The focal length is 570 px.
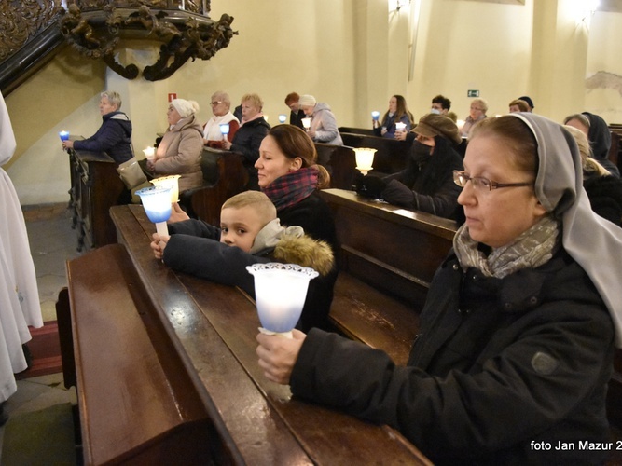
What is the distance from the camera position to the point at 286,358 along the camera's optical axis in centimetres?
110

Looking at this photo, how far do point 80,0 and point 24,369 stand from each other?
5.61 m

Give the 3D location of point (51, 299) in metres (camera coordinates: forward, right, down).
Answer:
(4.38, -2.00, 0.51)

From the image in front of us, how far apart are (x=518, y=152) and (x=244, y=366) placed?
745 mm

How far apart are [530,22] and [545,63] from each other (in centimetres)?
93

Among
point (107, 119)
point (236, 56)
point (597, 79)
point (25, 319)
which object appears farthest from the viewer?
point (597, 79)

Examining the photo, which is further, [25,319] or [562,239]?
[25,319]

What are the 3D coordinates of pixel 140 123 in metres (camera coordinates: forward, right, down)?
(8.03, -2.41, -1.55)

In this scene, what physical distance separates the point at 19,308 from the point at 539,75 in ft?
39.7

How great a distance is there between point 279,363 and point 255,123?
16.3ft

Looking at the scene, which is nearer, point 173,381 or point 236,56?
point 173,381

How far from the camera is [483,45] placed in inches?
465

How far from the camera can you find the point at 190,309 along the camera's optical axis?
162cm

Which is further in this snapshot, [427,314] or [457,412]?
[427,314]

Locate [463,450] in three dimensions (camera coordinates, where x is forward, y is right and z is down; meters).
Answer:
(1.09, 0.29, 0.42)

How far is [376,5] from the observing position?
980 cm

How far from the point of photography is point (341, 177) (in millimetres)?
6641

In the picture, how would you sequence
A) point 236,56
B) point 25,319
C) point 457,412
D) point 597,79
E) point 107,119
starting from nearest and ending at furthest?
point 457,412 < point 25,319 < point 107,119 < point 236,56 < point 597,79

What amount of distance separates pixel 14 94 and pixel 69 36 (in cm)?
165

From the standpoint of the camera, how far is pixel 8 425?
203 cm

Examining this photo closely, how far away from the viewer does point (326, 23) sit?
1000 cm

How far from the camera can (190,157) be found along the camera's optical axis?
562 cm

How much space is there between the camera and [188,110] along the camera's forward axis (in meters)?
5.68
